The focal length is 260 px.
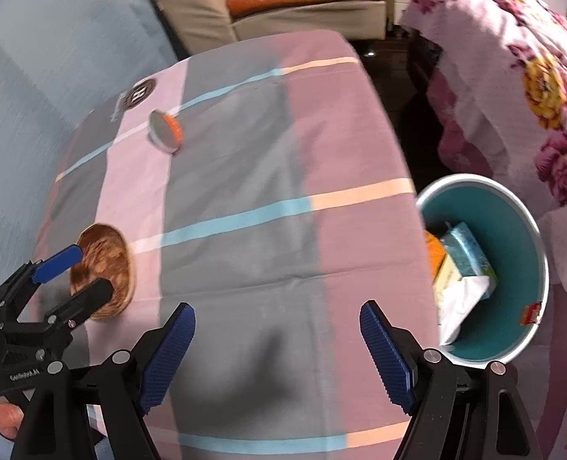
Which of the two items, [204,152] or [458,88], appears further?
[458,88]

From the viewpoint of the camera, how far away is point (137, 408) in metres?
0.051

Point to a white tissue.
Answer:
(462, 304)

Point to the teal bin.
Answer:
[526,263]

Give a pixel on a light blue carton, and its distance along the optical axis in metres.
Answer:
[470,248], 0.307 metres

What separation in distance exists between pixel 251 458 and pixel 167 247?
8.58 inches

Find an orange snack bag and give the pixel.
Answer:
(434, 249)

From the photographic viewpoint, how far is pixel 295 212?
0.221 meters

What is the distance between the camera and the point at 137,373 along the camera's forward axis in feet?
0.209

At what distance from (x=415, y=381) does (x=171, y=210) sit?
259 millimetres

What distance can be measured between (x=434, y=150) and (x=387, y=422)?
0.896 metres

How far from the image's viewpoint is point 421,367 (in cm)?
6.7

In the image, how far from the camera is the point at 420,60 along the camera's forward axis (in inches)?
22.94

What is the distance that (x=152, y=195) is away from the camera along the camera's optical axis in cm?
26.7

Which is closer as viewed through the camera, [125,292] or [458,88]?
[125,292]

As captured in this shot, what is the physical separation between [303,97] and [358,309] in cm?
23.5

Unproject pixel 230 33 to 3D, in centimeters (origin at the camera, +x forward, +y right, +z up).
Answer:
(79.3, -21.0, 80.8)

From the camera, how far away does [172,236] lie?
9.45 inches

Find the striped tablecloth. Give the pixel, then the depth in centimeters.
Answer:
(241, 180), 24.4 centimeters

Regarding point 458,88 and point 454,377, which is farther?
point 458,88

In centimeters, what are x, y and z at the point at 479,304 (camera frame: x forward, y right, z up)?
(32.4, 33.5, -12.2)

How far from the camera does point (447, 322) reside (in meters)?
0.284

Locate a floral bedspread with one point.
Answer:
(551, 98)
